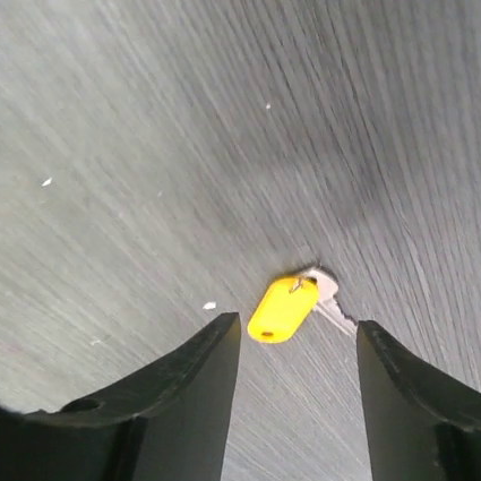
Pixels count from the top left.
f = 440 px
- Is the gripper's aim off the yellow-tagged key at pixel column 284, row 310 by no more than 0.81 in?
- No
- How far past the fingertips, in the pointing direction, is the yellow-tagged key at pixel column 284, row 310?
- 30 mm
